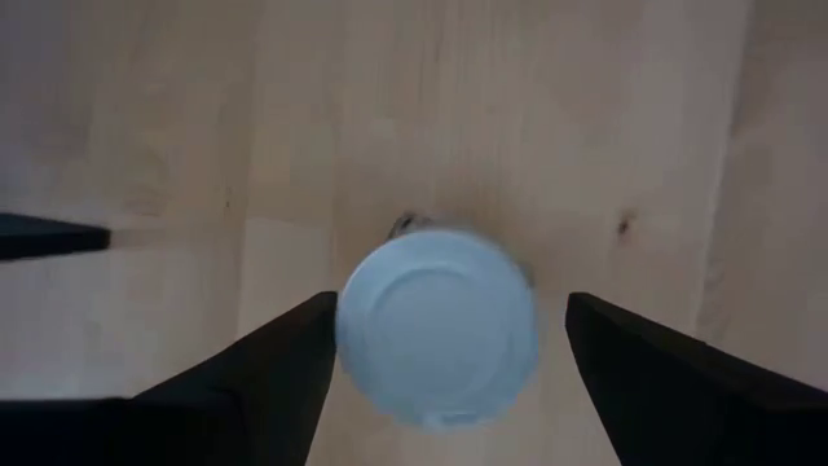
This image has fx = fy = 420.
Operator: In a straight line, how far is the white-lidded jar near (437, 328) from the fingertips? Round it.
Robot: 0.02m
